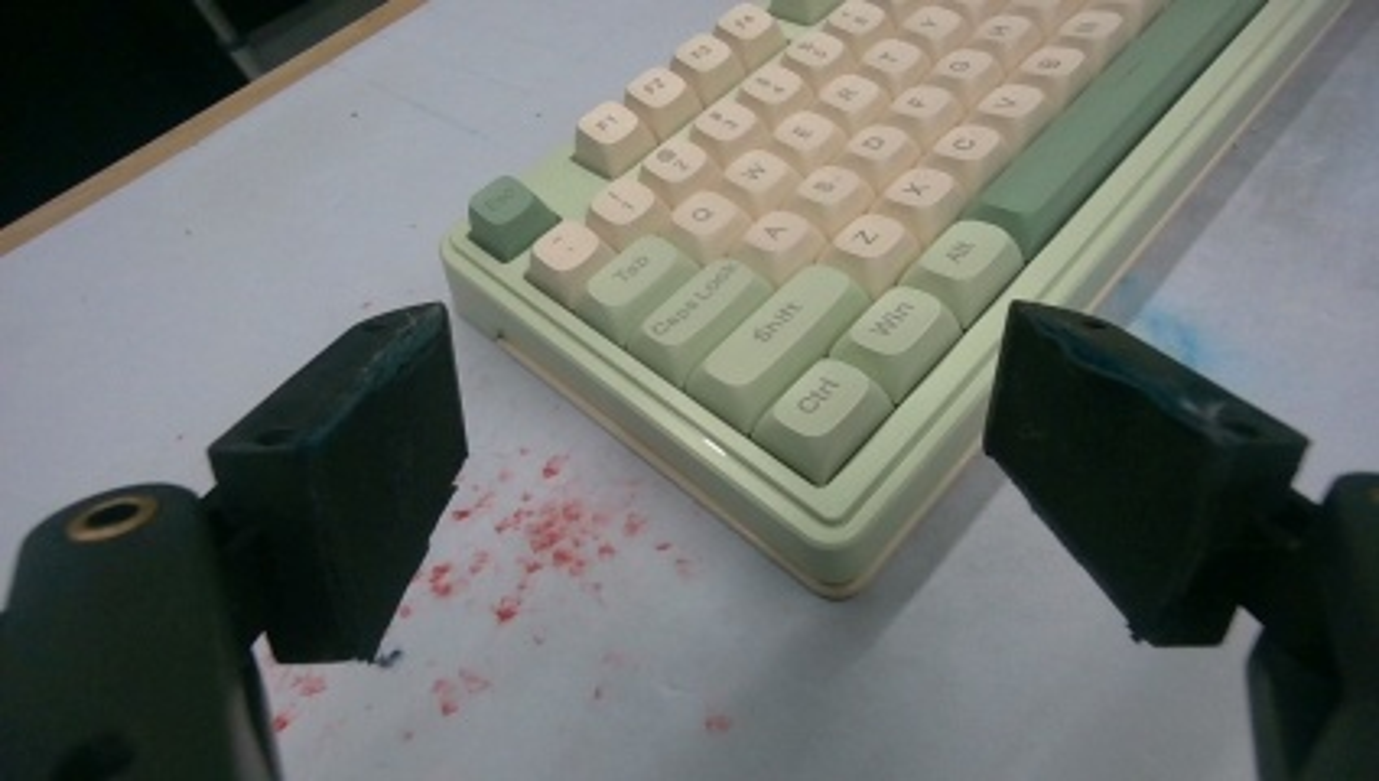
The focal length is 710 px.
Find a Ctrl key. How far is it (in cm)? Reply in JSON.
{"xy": [830, 411], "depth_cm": 13.1}
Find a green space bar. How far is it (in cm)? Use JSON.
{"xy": [1035, 193], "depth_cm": 15.4}
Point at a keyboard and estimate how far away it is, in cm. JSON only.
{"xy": [879, 167], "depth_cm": 16.9}
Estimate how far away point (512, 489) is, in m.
0.173
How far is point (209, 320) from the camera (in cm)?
25.0
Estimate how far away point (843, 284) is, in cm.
14.8
